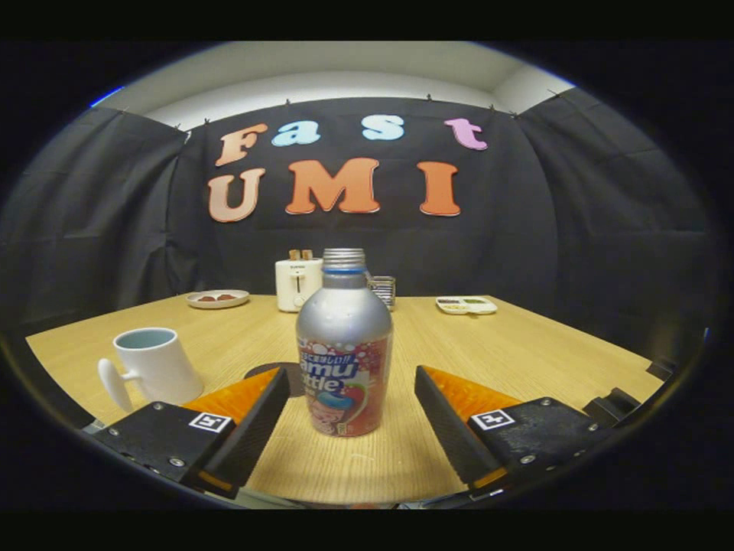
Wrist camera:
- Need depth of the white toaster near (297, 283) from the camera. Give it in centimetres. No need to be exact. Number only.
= 64
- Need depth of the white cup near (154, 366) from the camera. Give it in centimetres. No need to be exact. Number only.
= 16
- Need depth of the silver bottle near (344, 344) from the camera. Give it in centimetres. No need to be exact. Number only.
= 15
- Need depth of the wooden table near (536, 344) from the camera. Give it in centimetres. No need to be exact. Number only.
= 35
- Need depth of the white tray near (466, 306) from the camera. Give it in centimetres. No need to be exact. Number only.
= 61
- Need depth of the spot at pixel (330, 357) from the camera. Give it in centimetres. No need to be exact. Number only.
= 15
